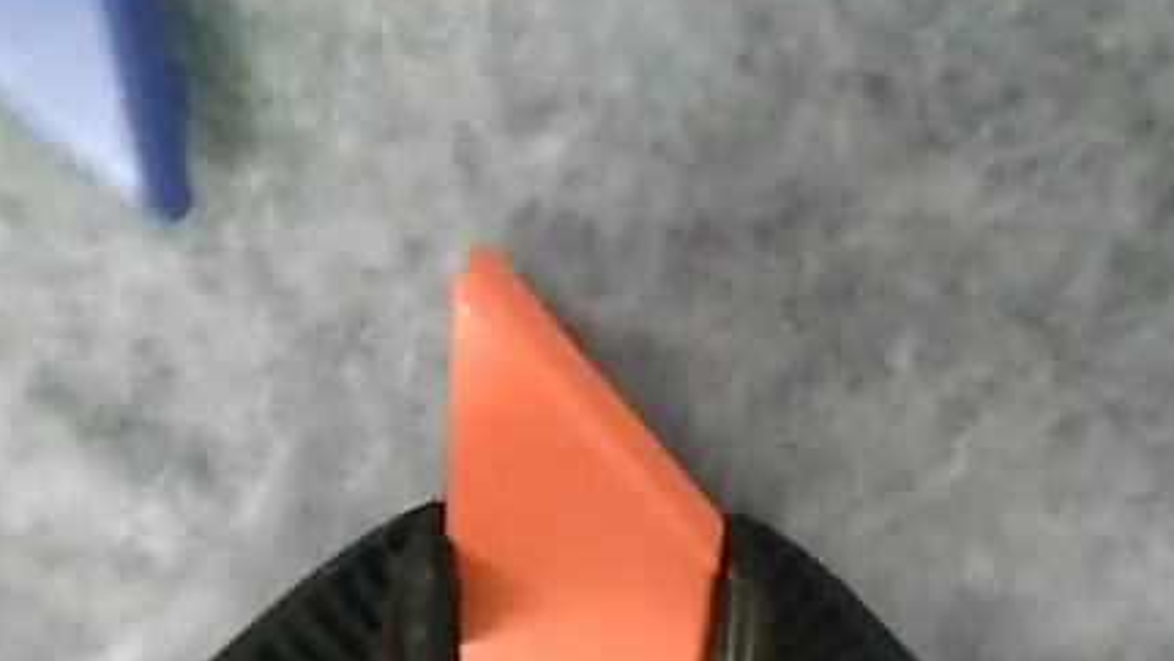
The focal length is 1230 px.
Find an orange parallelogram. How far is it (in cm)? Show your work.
Pixel: (585, 536)
Opposite edges: (463, 583), (715, 586)
Span in the image = sqrt((715 - 463)^2 + (586 - 583)^2) = 252 px
Real span ≈ 2.5 cm
Depth = focal length * real span / span in the image = 1230 * 2.5 / 252 = 12.2 cm
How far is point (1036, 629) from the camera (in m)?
0.131
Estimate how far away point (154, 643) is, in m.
0.134
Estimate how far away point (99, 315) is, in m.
0.116
